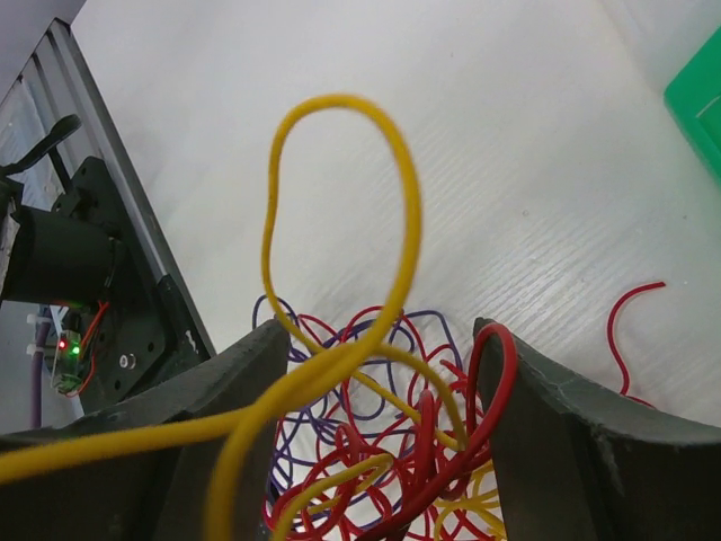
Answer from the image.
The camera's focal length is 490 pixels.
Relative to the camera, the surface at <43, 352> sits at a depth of 401 millimeters.
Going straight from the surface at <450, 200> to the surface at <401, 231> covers 29 millimeters.
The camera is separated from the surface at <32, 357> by 417 millimeters.
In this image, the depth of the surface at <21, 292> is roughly 298 millimeters.
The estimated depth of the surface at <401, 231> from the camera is 242 millimeters.
